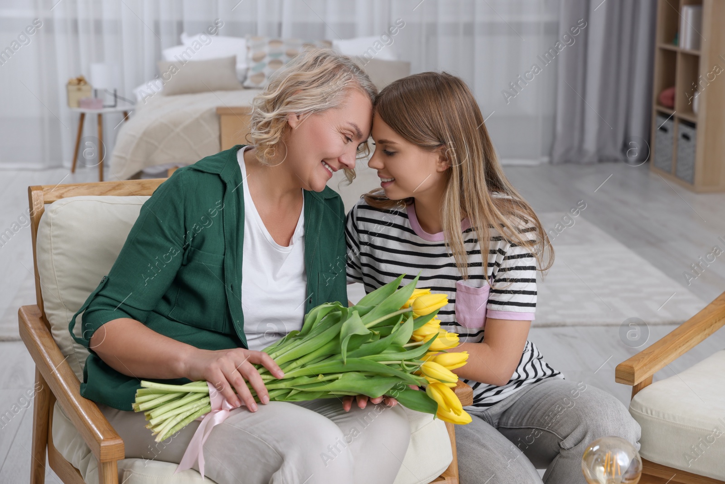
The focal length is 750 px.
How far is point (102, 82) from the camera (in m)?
5.059
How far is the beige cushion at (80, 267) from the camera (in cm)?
150.4
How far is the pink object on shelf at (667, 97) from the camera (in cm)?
537.5
